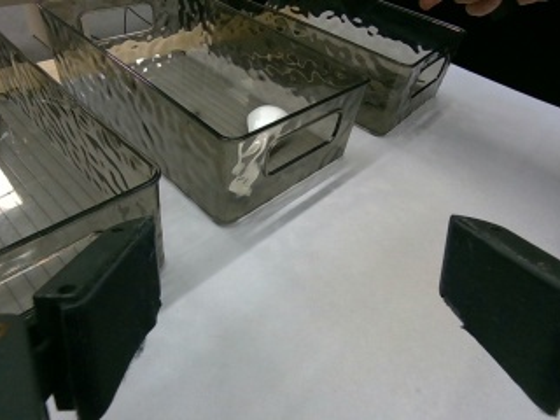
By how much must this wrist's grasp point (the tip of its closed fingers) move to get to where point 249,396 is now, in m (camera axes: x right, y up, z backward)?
(-0.023, -0.089, -0.081)

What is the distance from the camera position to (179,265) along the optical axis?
0.245 metres

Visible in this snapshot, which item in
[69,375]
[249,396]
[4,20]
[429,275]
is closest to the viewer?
[69,375]

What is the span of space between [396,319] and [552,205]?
21.9 cm

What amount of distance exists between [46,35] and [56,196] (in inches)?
6.93

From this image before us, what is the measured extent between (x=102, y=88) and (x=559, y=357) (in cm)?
33.2

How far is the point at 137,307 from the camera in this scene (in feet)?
0.276

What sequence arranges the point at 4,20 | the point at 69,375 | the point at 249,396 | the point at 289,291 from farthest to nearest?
the point at 4,20 > the point at 289,291 > the point at 249,396 > the point at 69,375

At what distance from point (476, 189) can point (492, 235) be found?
0.298m

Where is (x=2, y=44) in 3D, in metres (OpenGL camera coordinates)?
(-0.209, 0.125, -0.279)

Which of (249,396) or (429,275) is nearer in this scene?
(249,396)

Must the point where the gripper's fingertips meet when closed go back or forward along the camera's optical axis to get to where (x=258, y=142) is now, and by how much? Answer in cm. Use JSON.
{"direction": "forward", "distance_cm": 12.2}

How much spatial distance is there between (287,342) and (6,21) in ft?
1.191

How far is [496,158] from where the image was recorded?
39.4 cm

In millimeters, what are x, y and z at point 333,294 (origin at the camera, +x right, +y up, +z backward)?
(34, -55, -247)

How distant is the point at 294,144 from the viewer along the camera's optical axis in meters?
0.352

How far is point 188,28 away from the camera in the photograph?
43.3cm

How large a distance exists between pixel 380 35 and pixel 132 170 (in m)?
0.400

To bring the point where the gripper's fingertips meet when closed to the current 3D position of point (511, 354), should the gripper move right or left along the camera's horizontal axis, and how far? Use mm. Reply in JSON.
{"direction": "right", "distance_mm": 40}

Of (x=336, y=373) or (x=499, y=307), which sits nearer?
(x=499, y=307)

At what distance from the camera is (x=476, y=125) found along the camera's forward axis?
440 millimetres

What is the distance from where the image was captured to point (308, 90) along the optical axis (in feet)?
1.156

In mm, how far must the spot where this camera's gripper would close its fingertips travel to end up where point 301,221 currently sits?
175

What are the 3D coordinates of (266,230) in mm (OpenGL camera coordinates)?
(-10, -15, -278)

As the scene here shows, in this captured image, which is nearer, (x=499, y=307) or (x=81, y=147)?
(x=499, y=307)

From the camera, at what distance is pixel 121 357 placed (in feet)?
0.248

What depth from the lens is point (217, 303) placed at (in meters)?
0.230
